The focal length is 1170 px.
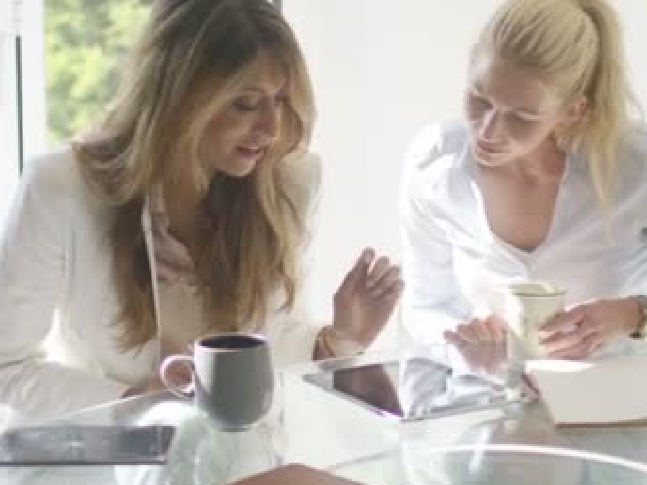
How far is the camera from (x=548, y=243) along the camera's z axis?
2.05 m

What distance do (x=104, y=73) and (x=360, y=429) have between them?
1.85 metres

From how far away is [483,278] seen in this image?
2067 millimetres

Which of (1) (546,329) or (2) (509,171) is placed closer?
(1) (546,329)

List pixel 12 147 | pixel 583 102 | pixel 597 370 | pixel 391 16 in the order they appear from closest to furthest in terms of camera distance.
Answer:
pixel 597 370
pixel 583 102
pixel 12 147
pixel 391 16

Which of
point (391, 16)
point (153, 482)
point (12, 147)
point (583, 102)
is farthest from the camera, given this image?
point (391, 16)

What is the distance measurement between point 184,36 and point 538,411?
2.39ft

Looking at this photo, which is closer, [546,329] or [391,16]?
[546,329]

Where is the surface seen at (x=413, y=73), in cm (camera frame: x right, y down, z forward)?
(26, -49, 340)

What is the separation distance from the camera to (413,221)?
2.18m

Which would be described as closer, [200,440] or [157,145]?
[200,440]

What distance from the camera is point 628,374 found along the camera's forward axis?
1517mm

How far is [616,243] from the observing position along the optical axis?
6.69ft

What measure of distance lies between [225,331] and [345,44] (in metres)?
1.95

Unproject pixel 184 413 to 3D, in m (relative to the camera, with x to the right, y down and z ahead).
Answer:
(-0.17, 0.20, 1.40)

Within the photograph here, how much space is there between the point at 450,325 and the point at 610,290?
0.32 meters

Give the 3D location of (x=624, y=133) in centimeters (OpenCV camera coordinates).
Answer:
(53, -19, 203)

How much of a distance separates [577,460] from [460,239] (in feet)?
3.04

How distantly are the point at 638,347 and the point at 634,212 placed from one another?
0.34m

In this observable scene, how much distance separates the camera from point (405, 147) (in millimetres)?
3453

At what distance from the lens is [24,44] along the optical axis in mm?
2721

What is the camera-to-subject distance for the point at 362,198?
11.8 feet

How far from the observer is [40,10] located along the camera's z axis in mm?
2731
